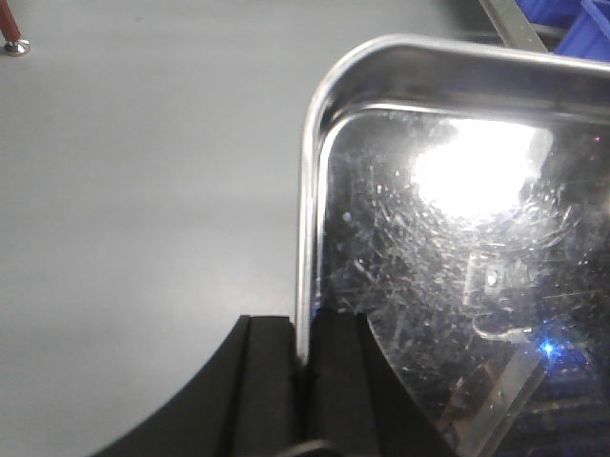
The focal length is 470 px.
depth reading for the tray located at x=458, y=248 (inches) = 7.7
depth reading for the point at x=223, y=66 (inches) = 67.1
depth reading for the point at x=67, y=378 (inches) = 40.8
depth reading for the point at x=575, y=372 (inches) = 7.8
depth reading for the point at x=93, y=24 (inches) = 70.0
depth reading for the point at x=49, y=208 (inches) = 51.1
